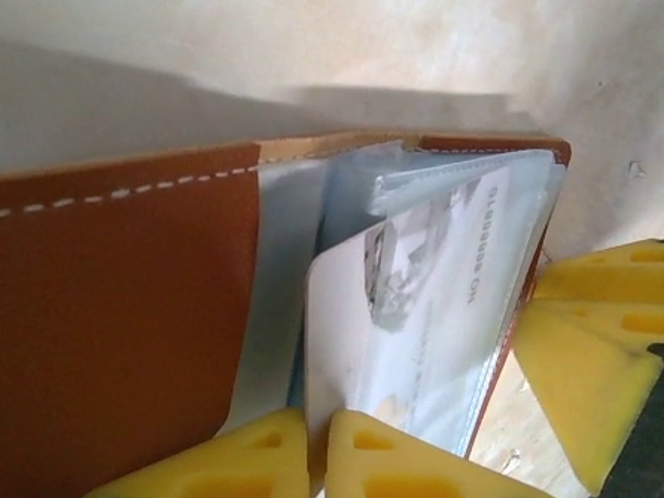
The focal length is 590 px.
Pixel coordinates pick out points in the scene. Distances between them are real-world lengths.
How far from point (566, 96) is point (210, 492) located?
4.70 inches

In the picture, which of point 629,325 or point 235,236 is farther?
point 629,325

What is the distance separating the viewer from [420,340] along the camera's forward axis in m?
0.106

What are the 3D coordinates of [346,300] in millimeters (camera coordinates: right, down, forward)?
(2, 7, 82)

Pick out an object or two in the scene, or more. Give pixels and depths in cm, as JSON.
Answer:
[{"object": "pale credit card", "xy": [346, 327], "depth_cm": 8.4}]

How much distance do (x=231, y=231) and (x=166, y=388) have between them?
0.067ft

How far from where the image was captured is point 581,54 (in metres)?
0.137

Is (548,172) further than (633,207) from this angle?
No

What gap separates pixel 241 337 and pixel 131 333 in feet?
0.058

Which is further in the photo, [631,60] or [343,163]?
[631,60]

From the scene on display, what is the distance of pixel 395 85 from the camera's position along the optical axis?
9.9 centimetres

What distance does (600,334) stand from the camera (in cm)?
12.3

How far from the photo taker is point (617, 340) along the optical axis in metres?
0.119

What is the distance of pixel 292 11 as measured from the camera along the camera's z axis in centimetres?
7.9

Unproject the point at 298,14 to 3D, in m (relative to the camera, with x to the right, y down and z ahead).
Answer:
(-0.005, -0.033, 0.080)

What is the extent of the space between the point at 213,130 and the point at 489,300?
7.3 centimetres

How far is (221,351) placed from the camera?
7.6cm

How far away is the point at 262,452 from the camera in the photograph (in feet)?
0.250
